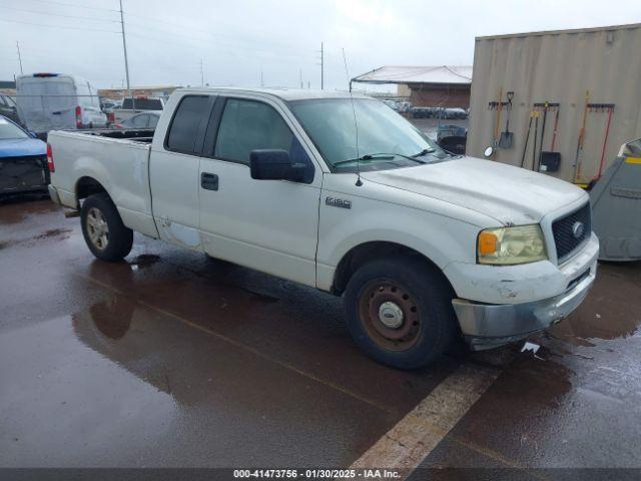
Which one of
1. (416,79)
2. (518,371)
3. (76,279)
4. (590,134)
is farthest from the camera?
(416,79)

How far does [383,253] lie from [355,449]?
140 cm

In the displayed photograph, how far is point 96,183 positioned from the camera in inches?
233

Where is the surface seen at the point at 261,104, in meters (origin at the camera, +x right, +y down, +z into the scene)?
(-0.48, -1.11, 4.28)

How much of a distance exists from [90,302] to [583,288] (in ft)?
13.7

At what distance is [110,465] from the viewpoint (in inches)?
109

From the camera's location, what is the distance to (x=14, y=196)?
9789 mm

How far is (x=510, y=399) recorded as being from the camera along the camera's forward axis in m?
3.41

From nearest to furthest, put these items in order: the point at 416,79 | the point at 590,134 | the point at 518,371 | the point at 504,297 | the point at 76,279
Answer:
the point at 504,297
the point at 518,371
the point at 76,279
the point at 590,134
the point at 416,79

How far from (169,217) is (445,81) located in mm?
12681

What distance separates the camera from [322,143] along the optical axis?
155 inches

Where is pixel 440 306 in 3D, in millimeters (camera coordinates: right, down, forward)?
(767, 420, 3354)

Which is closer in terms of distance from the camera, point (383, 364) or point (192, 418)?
point (192, 418)

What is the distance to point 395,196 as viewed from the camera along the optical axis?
11.2 ft

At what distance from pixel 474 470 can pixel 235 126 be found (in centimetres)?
315

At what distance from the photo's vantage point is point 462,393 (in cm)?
348

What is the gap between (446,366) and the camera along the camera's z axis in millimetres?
3832

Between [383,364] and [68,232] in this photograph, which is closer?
[383,364]

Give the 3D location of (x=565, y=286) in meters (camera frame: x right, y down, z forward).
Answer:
(1.54, 0.29, 3.30)

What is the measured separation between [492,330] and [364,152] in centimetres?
166

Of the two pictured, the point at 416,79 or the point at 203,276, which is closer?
the point at 203,276

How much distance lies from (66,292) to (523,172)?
172 inches

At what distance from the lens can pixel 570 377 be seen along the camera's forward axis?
3.67 metres
